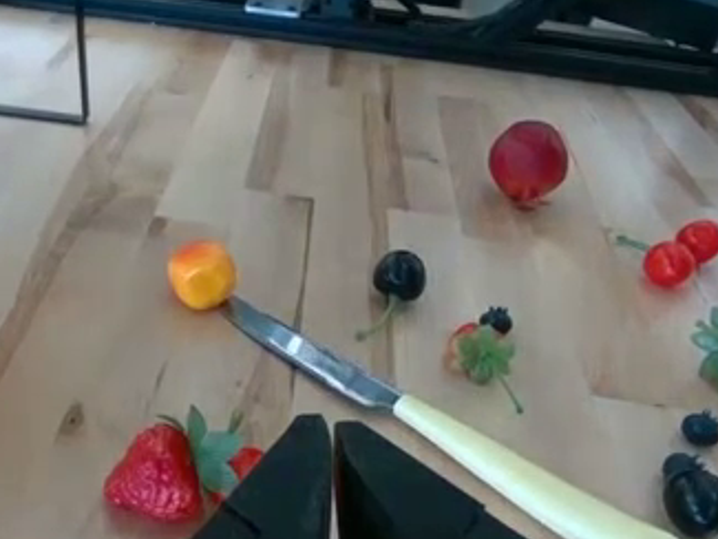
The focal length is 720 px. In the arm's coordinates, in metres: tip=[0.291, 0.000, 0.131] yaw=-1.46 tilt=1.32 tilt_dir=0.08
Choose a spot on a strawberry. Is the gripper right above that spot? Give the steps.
Strawberry: at (155, 473)
Going straight down, the gripper lands: below the image
Offset right in the image ~ -0.036 m
Offset up in the image ~ 0.085 m
Image right, in the arm's axes = (cos(yaw), sin(yaw)) = (cos(-1.46), sin(-1.46)) = (0.111, -0.994)
Image up, in the arm's axes = (-sin(yaw), cos(yaw)) = (0.994, 0.111)
Move = offset right * image right + offset up * image up = -0.036 * (0.111, -0.994) + 0.085 * (0.994, 0.111) = (0.080, 0.045) m
New position = tip + move = (0.291, 0.000) + (0.080, 0.045) = (0.371, 0.045) m
Length of the move = sqrt(0.080**2 + 0.045**2) = 0.092 m
Lined up (within 0.02 m)? 0.092 >= 0.02, so no
